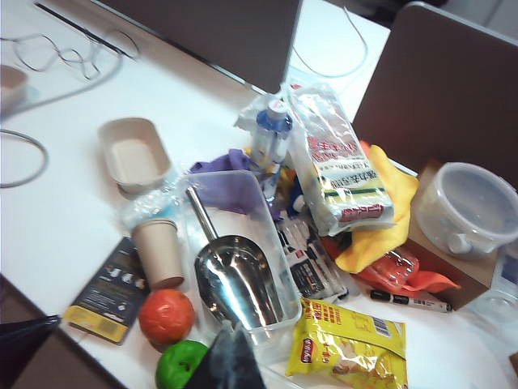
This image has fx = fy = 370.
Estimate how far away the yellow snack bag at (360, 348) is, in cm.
56.0
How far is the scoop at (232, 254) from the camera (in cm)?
58.5
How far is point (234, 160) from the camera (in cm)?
69.7
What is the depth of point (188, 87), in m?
0.96
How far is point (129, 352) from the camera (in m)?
0.53
